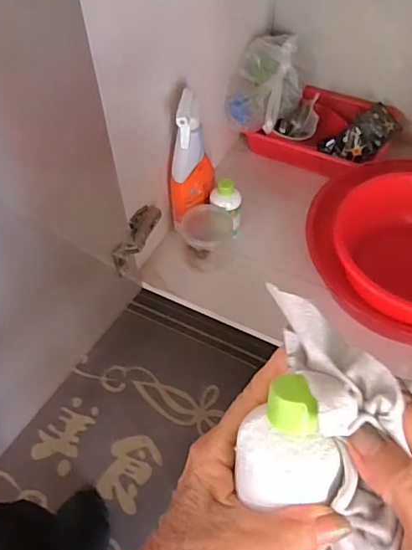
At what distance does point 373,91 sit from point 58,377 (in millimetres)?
811

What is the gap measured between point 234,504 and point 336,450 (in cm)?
5.9

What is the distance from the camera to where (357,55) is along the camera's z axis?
3.177 feet

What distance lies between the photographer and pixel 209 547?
233 mm

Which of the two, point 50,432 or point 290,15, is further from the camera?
point 290,15

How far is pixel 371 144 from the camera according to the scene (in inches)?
35.19

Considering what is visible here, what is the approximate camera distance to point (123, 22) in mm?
574

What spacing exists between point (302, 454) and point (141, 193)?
571mm

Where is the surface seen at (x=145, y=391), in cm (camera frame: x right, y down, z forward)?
(-9.8, 18.8, 78.7)

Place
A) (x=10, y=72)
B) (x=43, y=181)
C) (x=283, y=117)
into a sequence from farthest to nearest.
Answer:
1. (x=283, y=117)
2. (x=43, y=181)
3. (x=10, y=72)

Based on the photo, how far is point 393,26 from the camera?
914 mm

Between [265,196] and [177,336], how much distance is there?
30.6 cm

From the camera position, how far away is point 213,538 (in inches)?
9.17

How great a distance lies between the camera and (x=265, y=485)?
0.760 feet

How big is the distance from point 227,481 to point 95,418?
1.830 ft

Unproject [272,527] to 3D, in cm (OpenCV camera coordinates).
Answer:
(3.0, 11.5, 22.2)

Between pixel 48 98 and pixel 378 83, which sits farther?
pixel 378 83

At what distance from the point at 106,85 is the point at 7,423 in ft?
1.48

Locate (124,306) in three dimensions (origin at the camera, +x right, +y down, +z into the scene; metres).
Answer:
(-0.134, 0.052, 0.801)

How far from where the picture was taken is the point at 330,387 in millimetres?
220

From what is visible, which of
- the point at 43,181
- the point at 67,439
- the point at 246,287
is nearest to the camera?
the point at 43,181

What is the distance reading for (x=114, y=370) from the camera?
81.1cm

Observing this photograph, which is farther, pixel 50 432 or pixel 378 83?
pixel 378 83
